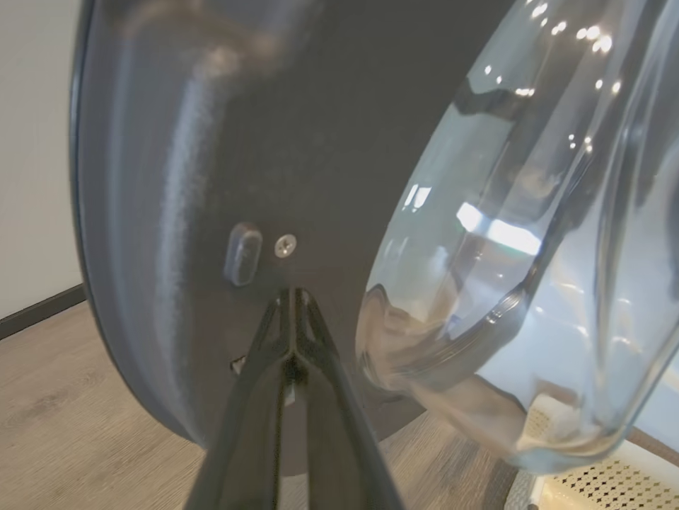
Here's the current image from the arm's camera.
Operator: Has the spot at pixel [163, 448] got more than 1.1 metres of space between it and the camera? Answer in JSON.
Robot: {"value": false}
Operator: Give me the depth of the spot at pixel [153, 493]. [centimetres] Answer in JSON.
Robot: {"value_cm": 47.7}
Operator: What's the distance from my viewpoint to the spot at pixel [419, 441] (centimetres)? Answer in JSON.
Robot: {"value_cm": 59.5}
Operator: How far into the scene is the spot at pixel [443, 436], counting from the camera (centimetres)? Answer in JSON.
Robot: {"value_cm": 60.6}
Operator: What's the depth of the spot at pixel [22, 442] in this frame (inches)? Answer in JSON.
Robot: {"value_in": 19.1}
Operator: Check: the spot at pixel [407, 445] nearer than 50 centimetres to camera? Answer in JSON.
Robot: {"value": false}
